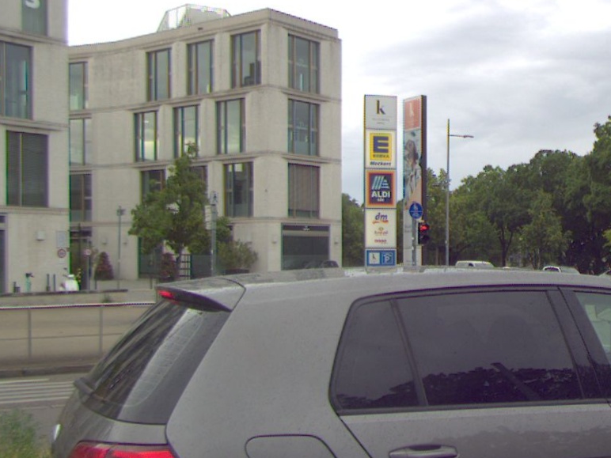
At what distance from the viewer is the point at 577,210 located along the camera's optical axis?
7104cm

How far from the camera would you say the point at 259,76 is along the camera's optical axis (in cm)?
5032

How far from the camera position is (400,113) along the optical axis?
4058cm

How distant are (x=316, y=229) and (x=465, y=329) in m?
49.0

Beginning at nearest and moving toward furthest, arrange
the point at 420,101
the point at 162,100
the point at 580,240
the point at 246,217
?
the point at 420,101 → the point at 246,217 → the point at 162,100 → the point at 580,240

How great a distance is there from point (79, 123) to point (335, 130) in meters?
20.0

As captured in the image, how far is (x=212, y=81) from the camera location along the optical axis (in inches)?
2092

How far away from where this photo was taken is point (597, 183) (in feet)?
188

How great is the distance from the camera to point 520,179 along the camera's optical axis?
245 feet

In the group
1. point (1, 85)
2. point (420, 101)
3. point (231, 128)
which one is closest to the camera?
point (420, 101)

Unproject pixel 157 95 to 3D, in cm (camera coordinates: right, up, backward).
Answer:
(-961, 868, -5668)

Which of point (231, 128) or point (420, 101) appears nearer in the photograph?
point (420, 101)

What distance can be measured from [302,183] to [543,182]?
95.2 ft

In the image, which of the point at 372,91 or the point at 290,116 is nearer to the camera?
the point at 372,91

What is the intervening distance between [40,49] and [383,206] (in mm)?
17743

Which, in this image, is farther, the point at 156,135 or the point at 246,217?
the point at 156,135

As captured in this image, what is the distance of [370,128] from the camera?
130 feet

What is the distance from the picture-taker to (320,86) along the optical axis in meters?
53.2

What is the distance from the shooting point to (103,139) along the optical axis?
60.6 meters

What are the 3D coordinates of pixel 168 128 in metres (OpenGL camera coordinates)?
(-8.90, 6.50, -56.22)

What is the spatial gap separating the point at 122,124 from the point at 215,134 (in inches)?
358

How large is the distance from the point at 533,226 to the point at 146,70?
29783 mm

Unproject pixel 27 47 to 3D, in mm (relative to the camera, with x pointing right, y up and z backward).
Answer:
(-12716, 8213, -40937)
